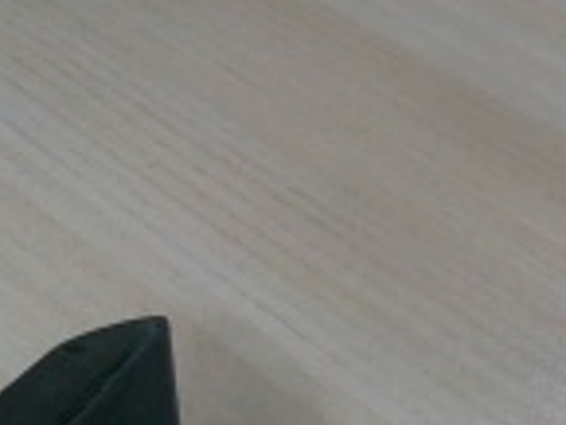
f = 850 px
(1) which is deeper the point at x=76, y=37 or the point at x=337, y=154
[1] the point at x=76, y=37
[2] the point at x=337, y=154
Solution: 1
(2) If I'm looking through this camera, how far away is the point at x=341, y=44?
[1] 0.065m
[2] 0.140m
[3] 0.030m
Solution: 2
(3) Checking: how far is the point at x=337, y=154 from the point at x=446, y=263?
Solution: 0.025m
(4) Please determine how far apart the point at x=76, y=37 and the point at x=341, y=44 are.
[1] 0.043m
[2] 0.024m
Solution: 1
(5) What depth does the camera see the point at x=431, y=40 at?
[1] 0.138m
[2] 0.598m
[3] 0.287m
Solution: 1
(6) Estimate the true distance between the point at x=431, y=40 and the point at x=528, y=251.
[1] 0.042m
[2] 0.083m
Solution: 1
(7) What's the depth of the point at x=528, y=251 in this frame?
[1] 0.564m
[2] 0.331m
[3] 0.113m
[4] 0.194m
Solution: 3
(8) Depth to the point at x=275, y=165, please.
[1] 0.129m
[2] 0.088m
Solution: 1
